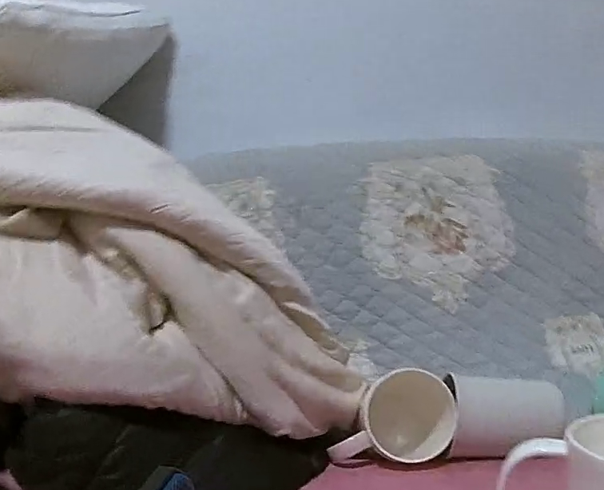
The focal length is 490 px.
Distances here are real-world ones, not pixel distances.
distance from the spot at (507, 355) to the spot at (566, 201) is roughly 22.1 cm
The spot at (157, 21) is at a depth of 71.4 cm.
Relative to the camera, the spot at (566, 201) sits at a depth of 57.2 cm.
